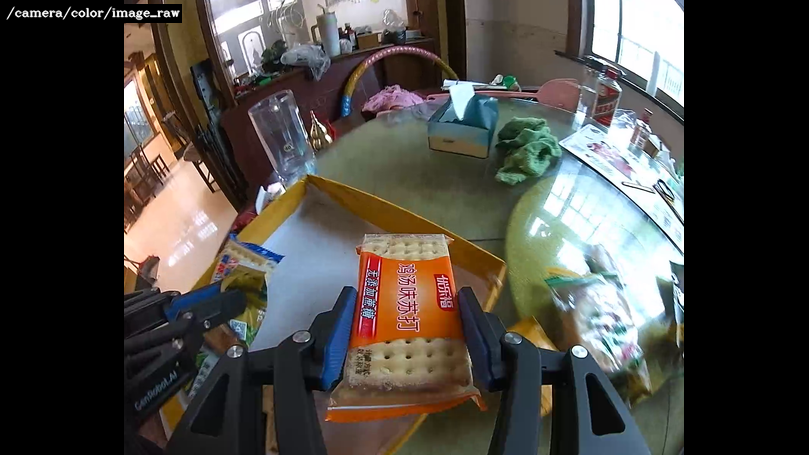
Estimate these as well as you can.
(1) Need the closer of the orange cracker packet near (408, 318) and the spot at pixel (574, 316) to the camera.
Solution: Looks like the orange cracker packet near (408, 318).
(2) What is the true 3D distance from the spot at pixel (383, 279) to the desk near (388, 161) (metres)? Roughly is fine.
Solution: About 0.24 metres.
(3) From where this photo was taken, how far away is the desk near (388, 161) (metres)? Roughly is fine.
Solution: It's roughly 0.33 metres from the lens.
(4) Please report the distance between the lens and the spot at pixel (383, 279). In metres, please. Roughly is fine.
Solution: 0.12 metres.
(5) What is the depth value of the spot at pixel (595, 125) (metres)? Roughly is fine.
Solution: The spot at pixel (595, 125) sits about 0.41 metres away.
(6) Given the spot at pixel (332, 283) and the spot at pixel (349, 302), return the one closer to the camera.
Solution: Pretty sure it's the spot at pixel (349, 302).
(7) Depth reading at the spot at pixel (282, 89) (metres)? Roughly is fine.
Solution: 0.86 metres, roughly.
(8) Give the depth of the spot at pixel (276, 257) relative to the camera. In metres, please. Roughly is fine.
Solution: That's 0.19 metres.
